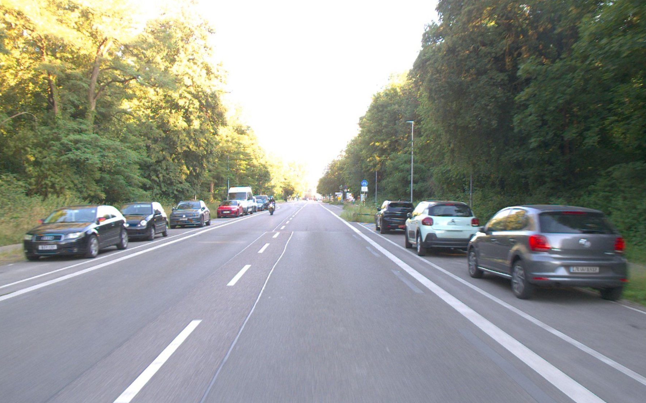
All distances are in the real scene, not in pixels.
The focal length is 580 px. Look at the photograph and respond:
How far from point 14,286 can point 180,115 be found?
4422 cm

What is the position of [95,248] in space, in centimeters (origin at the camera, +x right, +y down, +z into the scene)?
(-622, 121, 1604)

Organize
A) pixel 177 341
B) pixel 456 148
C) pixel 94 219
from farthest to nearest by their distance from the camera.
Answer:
1. pixel 456 148
2. pixel 94 219
3. pixel 177 341

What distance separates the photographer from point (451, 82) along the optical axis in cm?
2408

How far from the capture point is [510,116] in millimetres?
23945

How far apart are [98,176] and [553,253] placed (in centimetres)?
3376

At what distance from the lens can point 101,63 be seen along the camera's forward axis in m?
35.2

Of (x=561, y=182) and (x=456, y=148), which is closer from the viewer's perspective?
(x=561, y=182)

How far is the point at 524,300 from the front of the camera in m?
8.99

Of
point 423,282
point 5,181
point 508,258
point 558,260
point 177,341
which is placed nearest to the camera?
point 177,341

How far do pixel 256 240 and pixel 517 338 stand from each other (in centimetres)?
1459

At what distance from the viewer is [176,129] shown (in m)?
54.4

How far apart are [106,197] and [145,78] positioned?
10046mm

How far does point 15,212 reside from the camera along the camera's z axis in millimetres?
26952

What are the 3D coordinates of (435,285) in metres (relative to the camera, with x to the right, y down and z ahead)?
(2.01, 1.43, 10.46)

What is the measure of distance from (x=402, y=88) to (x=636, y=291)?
192ft

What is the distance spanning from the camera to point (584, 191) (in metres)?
22.6

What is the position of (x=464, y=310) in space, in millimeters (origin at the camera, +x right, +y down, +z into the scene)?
(1963, 1447, 8125)

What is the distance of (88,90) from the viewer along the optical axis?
35.5m

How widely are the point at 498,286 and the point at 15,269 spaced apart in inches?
428

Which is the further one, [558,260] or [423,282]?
[423,282]

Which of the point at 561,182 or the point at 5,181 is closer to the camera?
the point at 561,182

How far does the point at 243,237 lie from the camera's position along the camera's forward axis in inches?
886
